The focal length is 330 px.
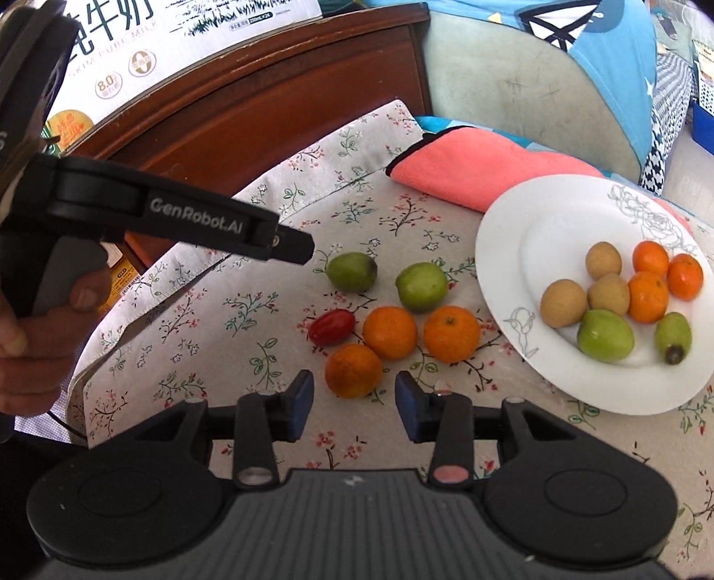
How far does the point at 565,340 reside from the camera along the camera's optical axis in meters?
0.159

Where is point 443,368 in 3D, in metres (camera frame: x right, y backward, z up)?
(0.053, -0.183, -0.039)

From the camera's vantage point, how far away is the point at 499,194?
0.801 feet

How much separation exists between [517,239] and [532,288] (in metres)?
0.042

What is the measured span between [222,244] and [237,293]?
17.1cm

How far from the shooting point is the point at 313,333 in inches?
8.17

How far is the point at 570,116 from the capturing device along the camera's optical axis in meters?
0.275

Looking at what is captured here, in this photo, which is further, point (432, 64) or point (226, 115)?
point (432, 64)

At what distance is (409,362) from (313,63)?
1.066 feet

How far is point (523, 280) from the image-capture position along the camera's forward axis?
7.59 inches

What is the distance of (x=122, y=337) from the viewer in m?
0.283

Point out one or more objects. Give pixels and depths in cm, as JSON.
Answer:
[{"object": "white plate", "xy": [504, 232], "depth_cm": 21.5}, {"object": "milk carton box", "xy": [188, 54], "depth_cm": 24.9}, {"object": "small red fruit", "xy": [332, 327], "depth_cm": 20.3}]

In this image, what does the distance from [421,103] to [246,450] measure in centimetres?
49.8

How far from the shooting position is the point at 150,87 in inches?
9.68

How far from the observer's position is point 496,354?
17.7 centimetres

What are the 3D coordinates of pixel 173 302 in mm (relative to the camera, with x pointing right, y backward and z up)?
(-175, -295, -2)

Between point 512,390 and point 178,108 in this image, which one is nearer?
point 512,390

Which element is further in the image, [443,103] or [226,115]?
[443,103]
